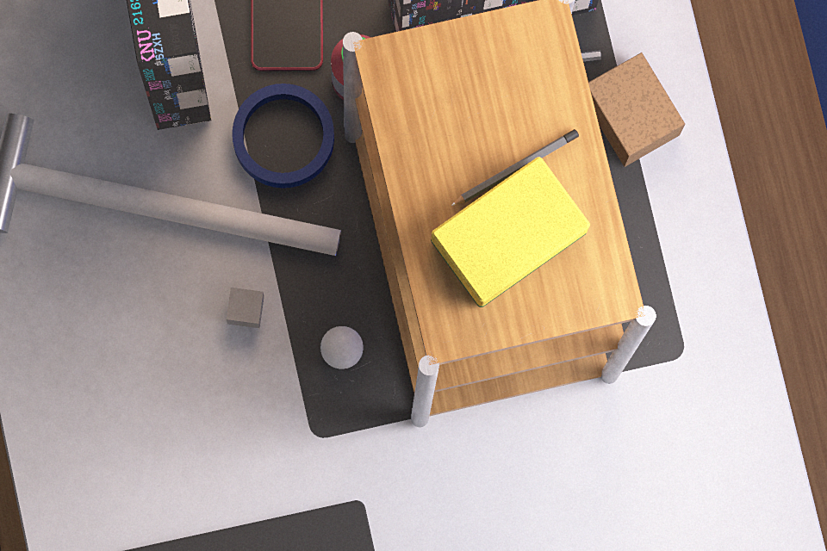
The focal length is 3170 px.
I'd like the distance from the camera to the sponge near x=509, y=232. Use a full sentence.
As far as I can tell, the sponge near x=509, y=232 is 8.5 ft from the camera.

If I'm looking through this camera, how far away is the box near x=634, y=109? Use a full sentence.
Looking through the camera, the box near x=634, y=109 is about 9.7 ft away.

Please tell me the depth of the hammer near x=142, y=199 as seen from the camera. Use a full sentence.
From the lens, the hammer near x=142, y=199 is about 9.7 ft away.

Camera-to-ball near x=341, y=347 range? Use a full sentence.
The photo places the ball near x=341, y=347 at a depth of 9.6 ft.

